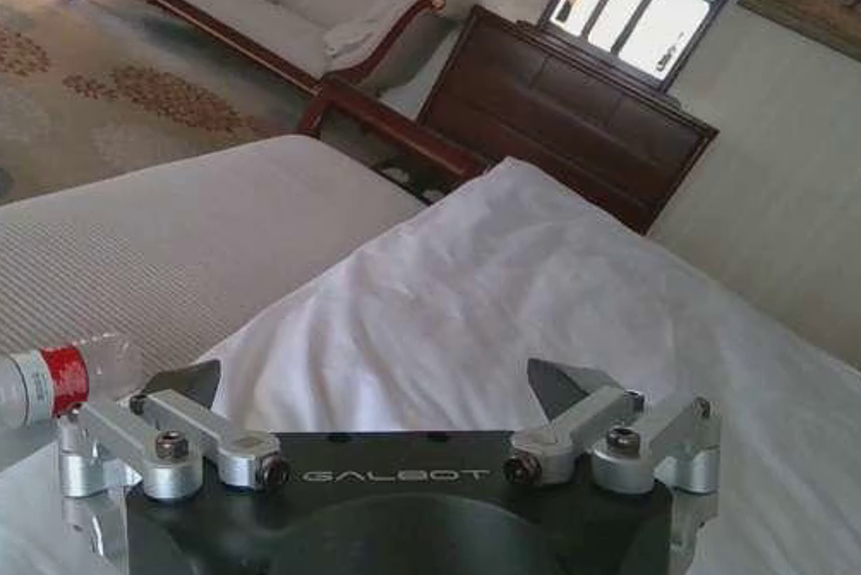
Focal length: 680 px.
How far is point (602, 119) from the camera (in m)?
2.96
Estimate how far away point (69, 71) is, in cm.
259.1
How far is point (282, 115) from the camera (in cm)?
328.0
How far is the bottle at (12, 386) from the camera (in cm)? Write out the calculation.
Real span ≈ 6.0 cm
Opposite edges: (3, 357), (24, 424)
Apparent span = √((24 - 3)² + (424 - 357)²) = 70 px
Depth = focal length · real span / apparent span = 680 · 6.0 / 70 = 58.3 cm
